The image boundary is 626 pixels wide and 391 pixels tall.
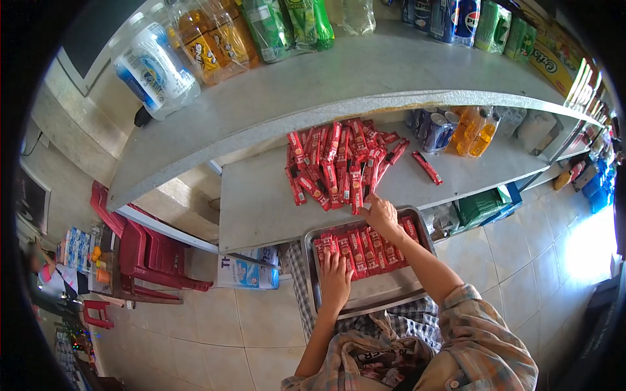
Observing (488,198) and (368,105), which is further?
(488,198)

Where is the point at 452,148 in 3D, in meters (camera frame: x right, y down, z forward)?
(0.467, -0.220, 0.590)

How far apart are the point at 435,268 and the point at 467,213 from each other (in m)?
0.674

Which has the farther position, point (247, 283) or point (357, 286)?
point (247, 283)

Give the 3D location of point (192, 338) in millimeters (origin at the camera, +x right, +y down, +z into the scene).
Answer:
(-922, 914, 967)

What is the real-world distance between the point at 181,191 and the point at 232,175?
0.281m

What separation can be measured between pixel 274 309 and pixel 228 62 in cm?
113.3

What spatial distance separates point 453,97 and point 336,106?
152 mm

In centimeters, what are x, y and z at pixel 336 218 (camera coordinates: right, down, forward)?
(3.6, 2.6, 56.4)

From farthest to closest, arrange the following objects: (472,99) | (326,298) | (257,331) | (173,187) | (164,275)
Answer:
(257,331)
(164,275)
(173,187)
(326,298)
(472,99)

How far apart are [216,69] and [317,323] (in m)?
0.553

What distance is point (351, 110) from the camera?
19.5 centimetres

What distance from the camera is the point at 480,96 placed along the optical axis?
0.573ft

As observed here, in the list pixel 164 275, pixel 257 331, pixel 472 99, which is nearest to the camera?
pixel 472 99

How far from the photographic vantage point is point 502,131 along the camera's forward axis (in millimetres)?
573

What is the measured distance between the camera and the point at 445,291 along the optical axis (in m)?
0.308

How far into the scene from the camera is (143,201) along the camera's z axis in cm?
58.8

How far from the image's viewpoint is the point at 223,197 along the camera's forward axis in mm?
663

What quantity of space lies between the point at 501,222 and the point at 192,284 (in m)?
1.974

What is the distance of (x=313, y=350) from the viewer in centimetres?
36.6

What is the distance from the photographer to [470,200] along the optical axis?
0.750 meters

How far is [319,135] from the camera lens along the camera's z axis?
23.67 inches

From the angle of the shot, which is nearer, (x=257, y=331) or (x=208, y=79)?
(x=208, y=79)
